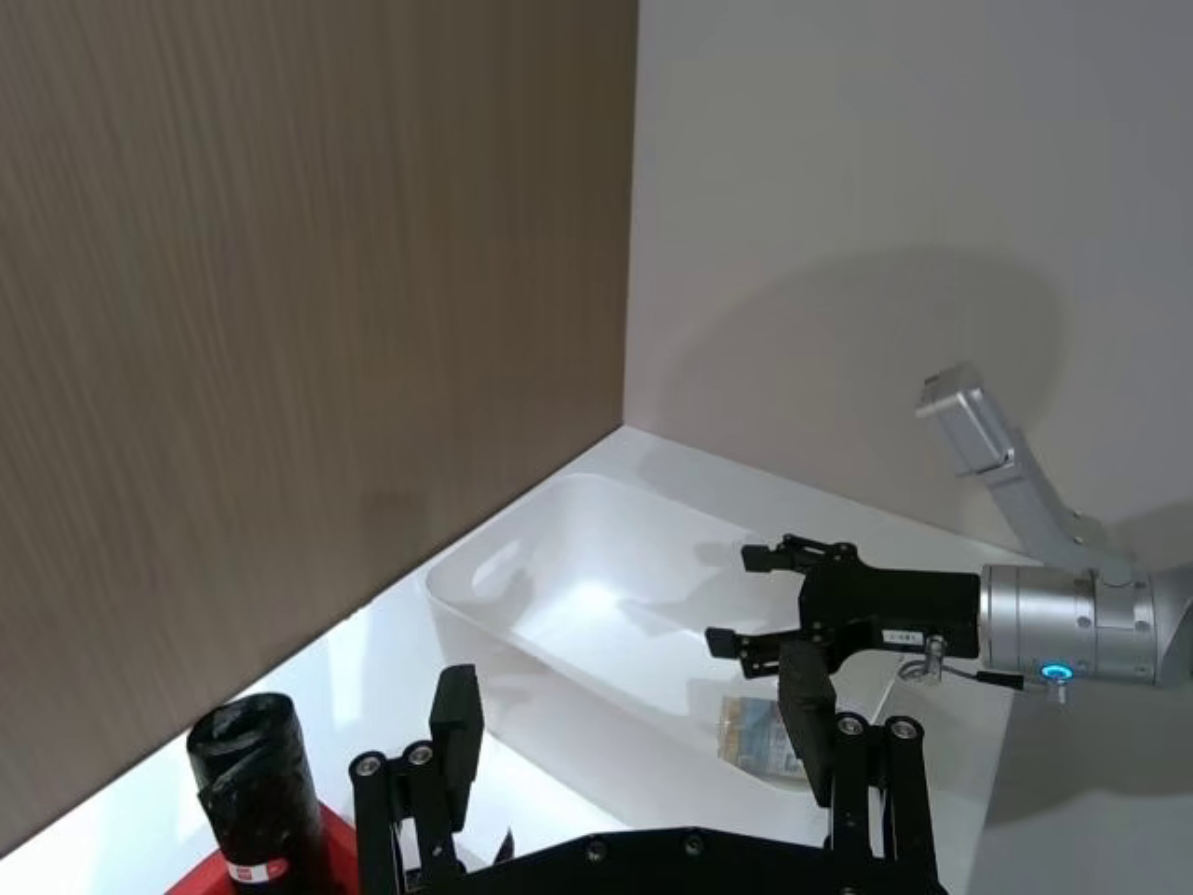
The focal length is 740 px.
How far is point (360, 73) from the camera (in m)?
0.493
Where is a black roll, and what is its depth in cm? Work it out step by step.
Position in the image: (246, 750)
Edge pixels: (208, 813), (311, 789)
Apparent span = sqrt((311 - 208)^2 + (813 - 789)^2) = 106 px
Real span ≈ 5.0 cm
Distance = focal length * real span / apparent span = 740 * 5.0 / 106 = 34.9 cm
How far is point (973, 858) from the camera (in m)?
0.461
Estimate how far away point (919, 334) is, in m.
0.689
